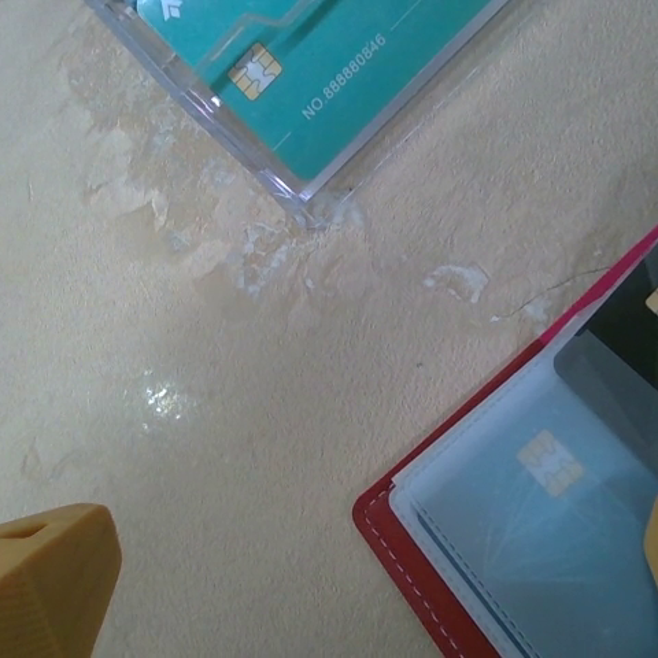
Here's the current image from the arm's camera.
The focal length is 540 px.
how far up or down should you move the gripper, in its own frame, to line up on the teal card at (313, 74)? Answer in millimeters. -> 70 mm up.
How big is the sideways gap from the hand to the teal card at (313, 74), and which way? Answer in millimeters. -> 16 mm to the left.
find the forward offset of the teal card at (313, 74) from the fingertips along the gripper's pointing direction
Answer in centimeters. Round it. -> 7 cm.
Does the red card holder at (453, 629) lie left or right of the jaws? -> Right.
